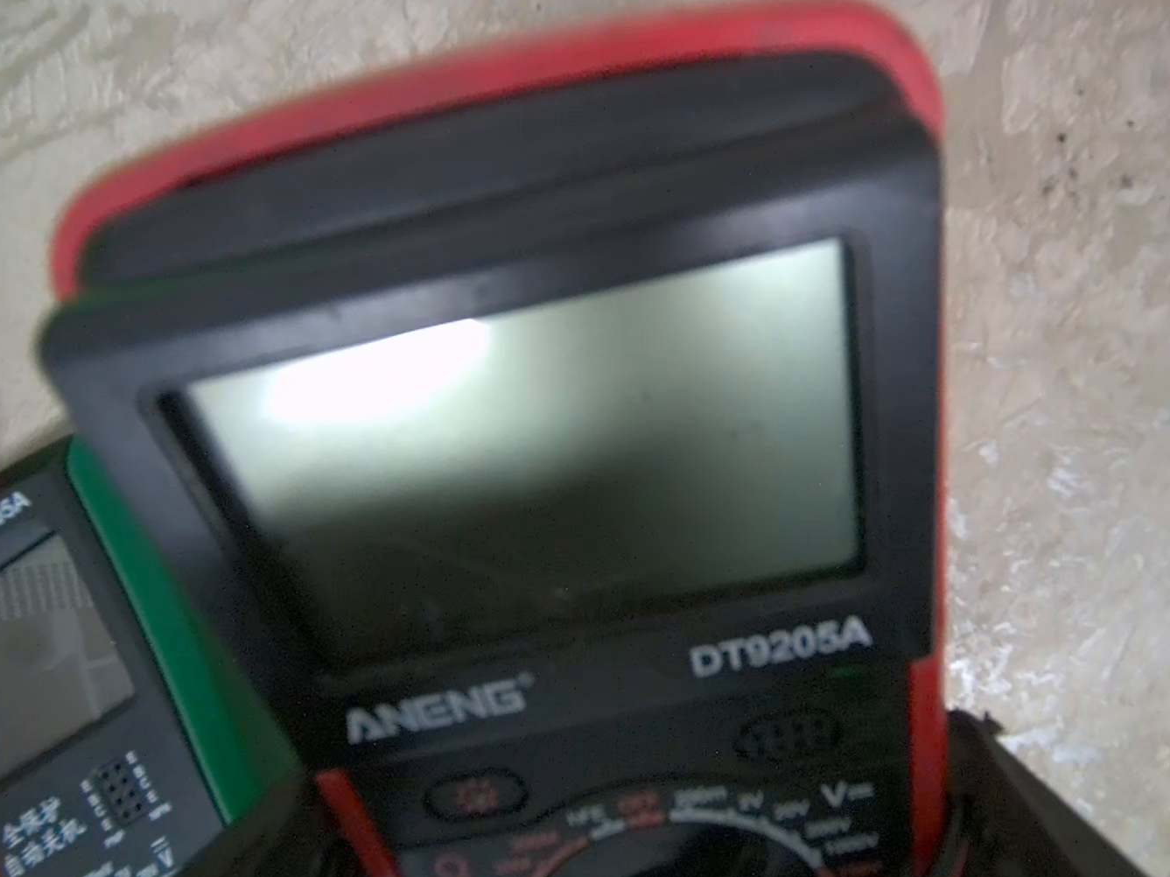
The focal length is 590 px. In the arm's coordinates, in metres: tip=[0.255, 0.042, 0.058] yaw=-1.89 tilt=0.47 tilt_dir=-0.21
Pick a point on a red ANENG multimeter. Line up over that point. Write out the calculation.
Red ANENG multimeter: at (494, 340)
Where the gripper would land: (661, 766)
Gap right in the picture: about -0.014 m
Gap up in the picture: about 0.058 m
Picture right, in the arm's axes = (cos(yaw), sin(yaw)) = (cos(-1.89), sin(-1.89)) = (-0.314, -0.949)
Picture up, in the arm's axes = (-sin(yaw), cos(yaw)) = (0.949, -0.314)
Move = gap right * picture right + gap up * picture up = -0.014 * (-0.314, -0.949) + 0.058 * (0.949, -0.314) = (0.059, -0.005) m
Target = tip + move = (0.255, 0.042) + (0.059, -0.005) = (0.314, 0.037) m
Length of the move = sqrt(0.059^2 + (-0.005)^2) = 0.059 m
Lined up before moving (within 0.02 m)? 0.059 >= 0.02, so no
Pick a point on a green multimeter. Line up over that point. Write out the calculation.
Green multimeter: at (51, 731)
Where the gripper would land: (661, 766)
Gap right in the picture: about -0.125 m
Gap up in the picture: about -0.009 m, after correcting for the viewing angle (in raw pixels, the point is above the landing spot)
Picture right, in the arm's axes = (cos(yaw), sin(yaw)) = (cos(-1.89), sin(-1.89)) = (-0.314, -0.949)
Picture up, in the arm's axes = (-sin(yaw), cos(yaw)) = (0.949, -0.314)
Move = gap right * picture right + gap up * picture up = -0.125 * (-0.314, -0.949) + (-0.009) * (0.949, -0.314) = (0.031, 0.121) m
Target = tip + move = (0.255, 0.042) + (0.031, 0.121) = (0.286, 0.163) m
Length of the move = sqrt(0.031^2 + 0.121^2) = 0.125 m
Lined up before moving (within 0.02 m)? 0.125 >= 0.02, so no
